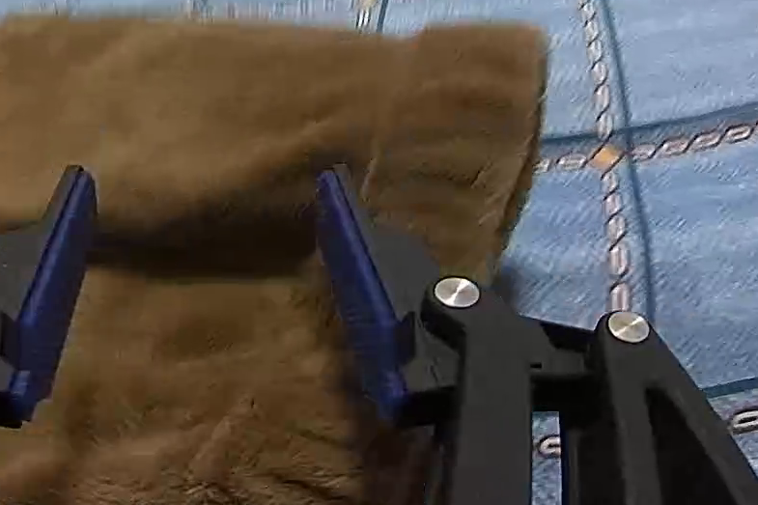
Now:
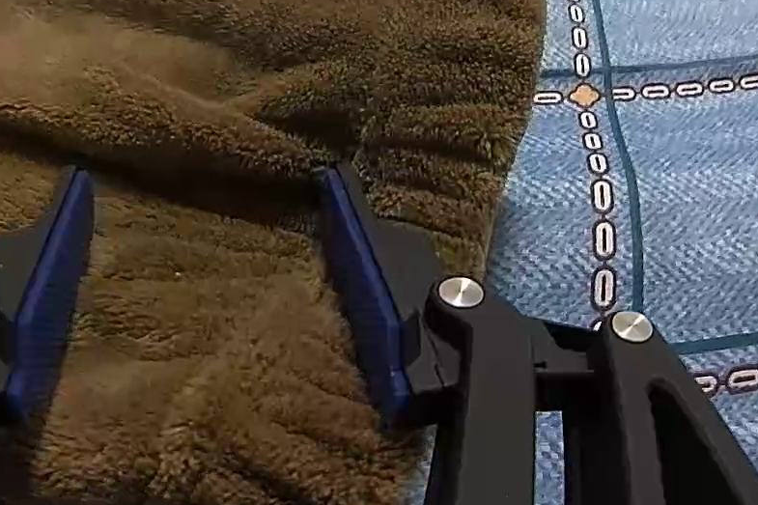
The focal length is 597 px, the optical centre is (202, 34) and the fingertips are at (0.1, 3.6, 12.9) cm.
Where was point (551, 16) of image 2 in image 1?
[572, 82]
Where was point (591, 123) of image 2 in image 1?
[612, 184]
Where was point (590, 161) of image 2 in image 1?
[609, 225]
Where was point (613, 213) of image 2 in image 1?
[629, 275]
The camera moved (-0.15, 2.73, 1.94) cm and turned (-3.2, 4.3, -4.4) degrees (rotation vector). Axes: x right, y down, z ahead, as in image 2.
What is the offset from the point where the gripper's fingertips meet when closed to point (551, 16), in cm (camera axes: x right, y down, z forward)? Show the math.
Match in image 1: (572, 82)
Lens distortion: too large to triangulate
Estimated depth: about 23.5 cm
Right of the camera: about 15.7 cm
Down from the camera: about -0.8 cm
Offset = (right, down, depth) - fingertips = (15.7, -0.8, 23.5) - (0.1, 3.6, 12.9) = (15.6, -4.4, 10.6) cm
If I closed now, would that point be between the fingertips? no
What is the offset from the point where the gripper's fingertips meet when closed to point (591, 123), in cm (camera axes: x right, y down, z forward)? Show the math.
Match in image 1: (612, 184)
Lens distortion: too large to triangulate
Estimated depth: about 18.7 cm
Right of the camera: about 14.6 cm
Down from the camera: about 3.3 cm
Offset = (right, down, depth) - fingertips = (14.6, 3.3, 18.7) - (0.1, 3.6, 12.9) = (14.5, -0.3, 5.8) cm
If I closed now, would that point be between the fingertips? no
